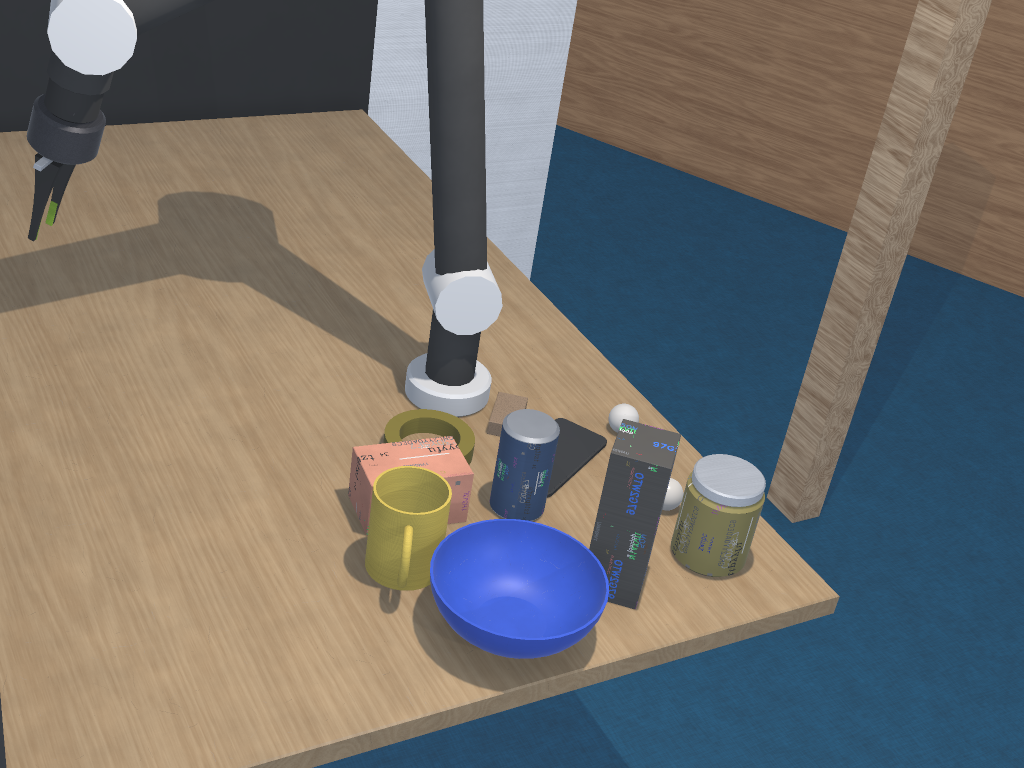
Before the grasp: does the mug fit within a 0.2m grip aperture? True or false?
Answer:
true
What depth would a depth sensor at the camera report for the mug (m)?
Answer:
around 1.42m
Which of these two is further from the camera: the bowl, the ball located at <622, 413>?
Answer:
the ball
